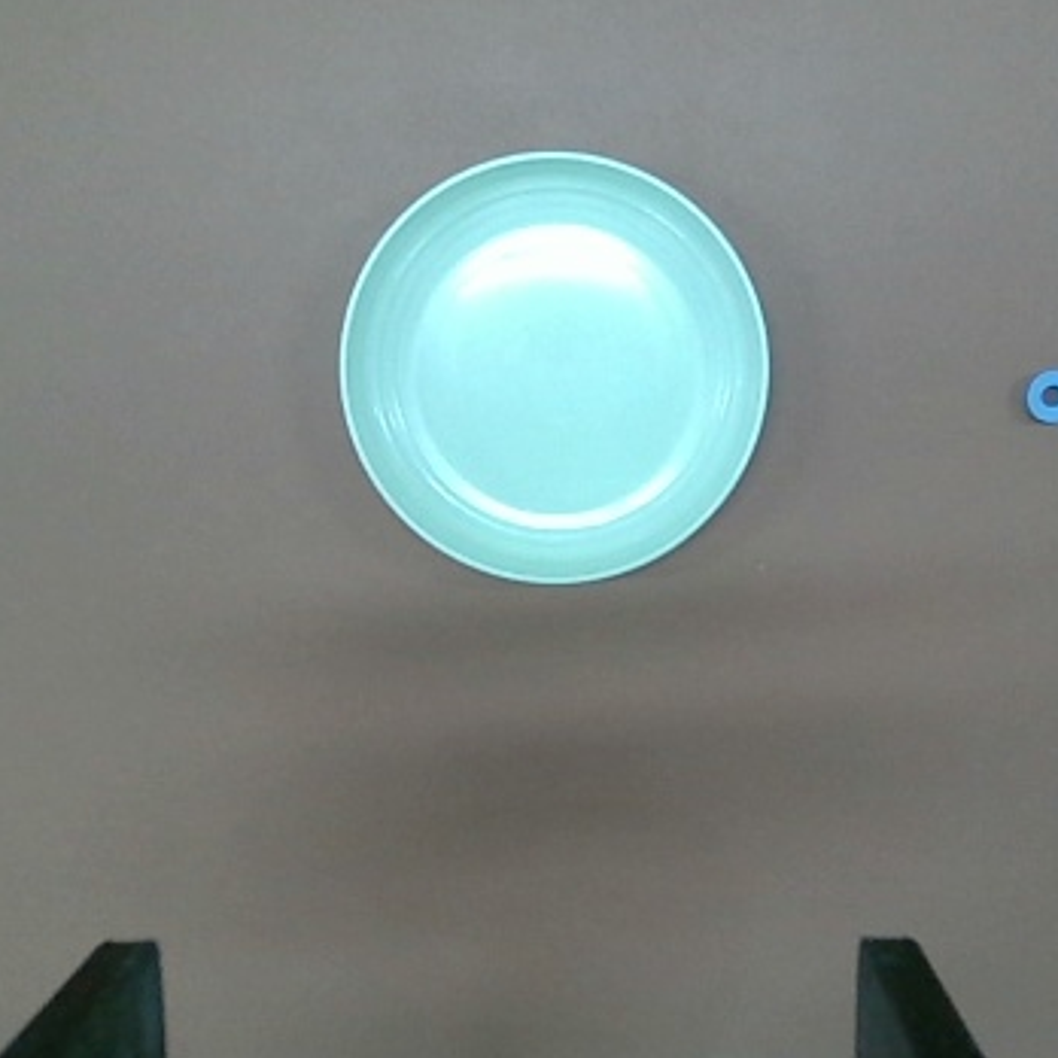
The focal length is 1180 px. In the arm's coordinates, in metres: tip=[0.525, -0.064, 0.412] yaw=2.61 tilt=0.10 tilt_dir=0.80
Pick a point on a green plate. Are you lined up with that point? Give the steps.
Green plate: at (554, 369)
Spot straight below the gripper: (586, 485)
Error right in the image ≈ -0.013 m
Error up in the image ≈ 0.056 m
Image right, in the arm's axes = (cos(yaw), sin(yaw)) = (cos(2.61), sin(2.61)) = (-0.862, 0.507)
Image up, in the arm's axes = (-sin(yaw), cos(yaw)) = (-0.507, -0.862)
Move = error right × image right + error up × image up = -0.013 × (-0.862, 0.507) + 0.056 × (-0.507, -0.862) = (-0.017, -0.055) m
Goal = tip + move = (0.525, -0.064) + (-0.017, -0.055) = (0.508, -0.119) m
Distance to move = √((-0.017)² + (-0.055)²) = 0.058 m
Lined up (within 0.02 m)? 0.058 ≥ 0.02, so no
